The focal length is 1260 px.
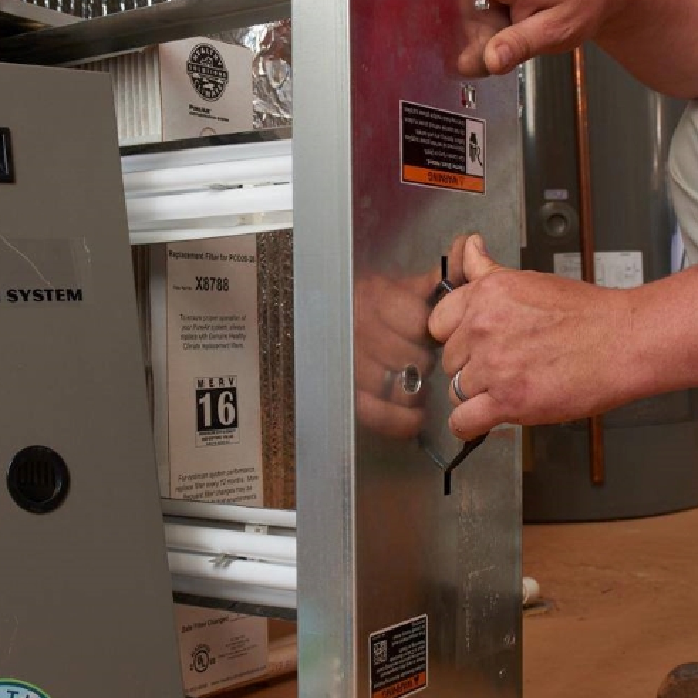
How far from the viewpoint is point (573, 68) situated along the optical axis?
7.94ft

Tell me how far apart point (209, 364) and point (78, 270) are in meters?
0.38

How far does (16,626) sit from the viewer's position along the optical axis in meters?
0.80

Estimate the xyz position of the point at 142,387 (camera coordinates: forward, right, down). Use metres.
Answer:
(0.88, -0.14, 0.03)

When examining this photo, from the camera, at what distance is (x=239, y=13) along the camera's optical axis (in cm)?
94

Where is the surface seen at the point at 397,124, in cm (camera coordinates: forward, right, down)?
(83, 3, -15)

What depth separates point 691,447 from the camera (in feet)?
8.31

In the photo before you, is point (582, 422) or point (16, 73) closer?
point (16, 73)

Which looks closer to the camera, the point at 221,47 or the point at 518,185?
the point at 518,185

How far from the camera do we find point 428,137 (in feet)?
2.83

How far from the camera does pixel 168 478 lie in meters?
1.18

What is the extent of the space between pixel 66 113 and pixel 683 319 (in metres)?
0.44

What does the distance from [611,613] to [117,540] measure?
993 millimetres

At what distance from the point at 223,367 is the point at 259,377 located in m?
0.07

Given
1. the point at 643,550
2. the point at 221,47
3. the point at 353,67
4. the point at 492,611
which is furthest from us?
the point at 643,550

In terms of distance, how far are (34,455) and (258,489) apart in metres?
0.50

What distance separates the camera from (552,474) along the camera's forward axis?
96.3 inches

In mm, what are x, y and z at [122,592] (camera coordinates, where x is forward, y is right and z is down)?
(851, -152, 163)

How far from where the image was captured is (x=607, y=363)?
814 mm

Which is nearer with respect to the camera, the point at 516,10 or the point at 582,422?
the point at 516,10

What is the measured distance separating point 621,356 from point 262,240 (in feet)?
1.85

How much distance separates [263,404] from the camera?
1312 millimetres

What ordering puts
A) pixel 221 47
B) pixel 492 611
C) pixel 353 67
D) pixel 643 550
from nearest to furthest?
pixel 353 67, pixel 492 611, pixel 221 47, pixel 643 550
